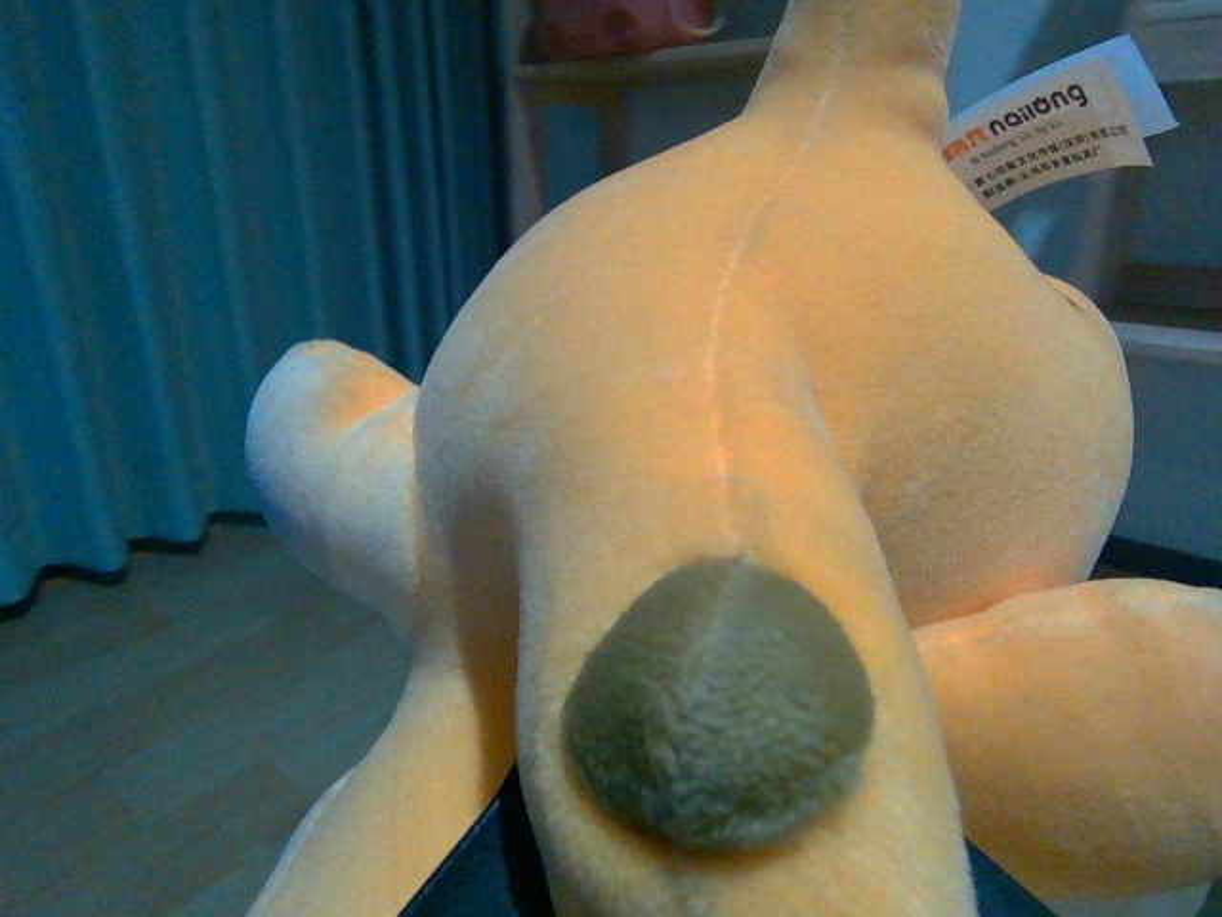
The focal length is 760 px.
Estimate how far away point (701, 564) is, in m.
0.067
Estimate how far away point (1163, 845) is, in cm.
9.0
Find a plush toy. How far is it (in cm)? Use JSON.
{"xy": [760, 449], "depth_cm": 7.2}
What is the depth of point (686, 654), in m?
0.061
